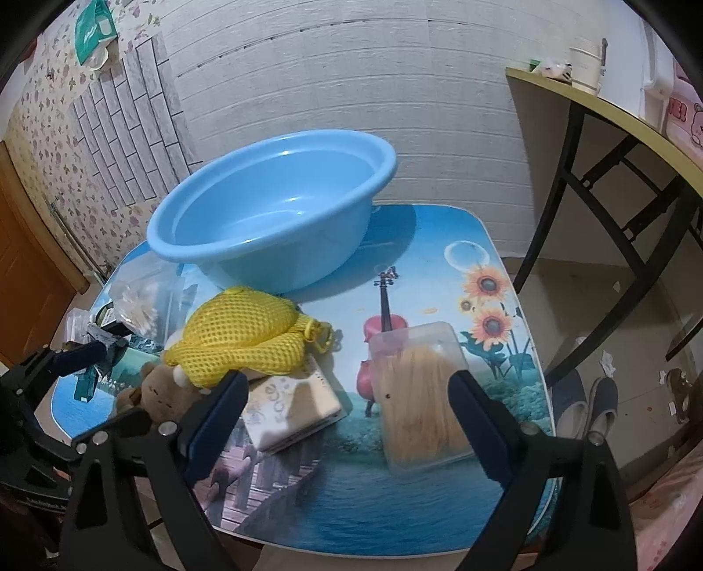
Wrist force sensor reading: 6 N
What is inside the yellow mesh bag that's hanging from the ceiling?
It's on the table, not hanging.

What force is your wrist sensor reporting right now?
My wrist force sensor is reporting 6 N.

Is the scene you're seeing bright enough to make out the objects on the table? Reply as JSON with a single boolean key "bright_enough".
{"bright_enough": true}

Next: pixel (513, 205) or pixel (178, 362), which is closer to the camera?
pixel (178, 362)

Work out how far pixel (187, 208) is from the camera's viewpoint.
It's about 262 mm away.

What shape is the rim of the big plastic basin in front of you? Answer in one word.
Round

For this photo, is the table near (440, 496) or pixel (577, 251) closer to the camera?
Pretty sure it's the table near (440, 496).

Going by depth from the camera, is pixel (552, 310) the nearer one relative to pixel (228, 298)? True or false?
False.

